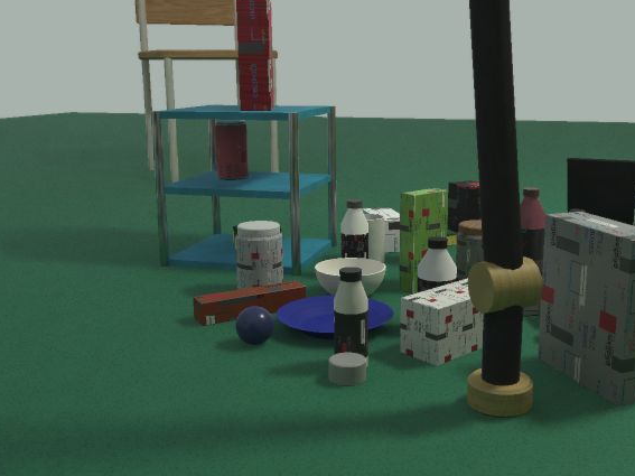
(1) Checking: how far is the box at column 417, row 227 from my camera right now, in m?
Solution: 1.33 m
(2) how about the bottle at column 351, row 314, is it farther than 0.58 m from the camera
Solution: yep
(3) Need depth of the ball at column 254, row 325 from the camera. Give it in m.
Solution: 1.09 m
(4) I want to know how far the ball at column 254, row 325 is from the bottle at column 351, row 314. Give it in m.
Solution: 0.17 m
(5) Give me the range from the camera to the surface at column 474, row 46. Give it in m.
Solution: 0.84 m
(6) How far back from the lens is the surface at column 372, row 311, in m?
Solution: 1.21 m
(7) Report the depth difference of the surface at column 313, row 243 with respect to the surface at column 358, row 350. Give it in m.
Solution: 0.68 m
(8) What's the z-distance of the surface at column 35, row 190 from the camera, in m?
Solution: 2.55 m
